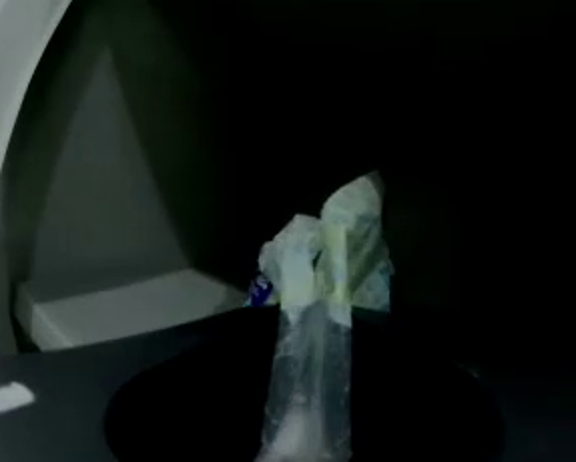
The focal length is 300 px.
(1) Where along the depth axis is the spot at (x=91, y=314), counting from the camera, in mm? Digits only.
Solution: 160
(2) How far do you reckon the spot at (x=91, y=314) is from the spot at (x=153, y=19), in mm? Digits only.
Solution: 170
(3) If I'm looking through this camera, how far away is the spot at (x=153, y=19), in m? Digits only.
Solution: 0.142
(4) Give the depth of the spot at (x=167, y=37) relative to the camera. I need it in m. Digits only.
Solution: 0.156
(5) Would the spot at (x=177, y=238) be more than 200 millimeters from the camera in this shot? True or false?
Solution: true
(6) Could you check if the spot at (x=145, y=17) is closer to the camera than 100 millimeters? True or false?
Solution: false
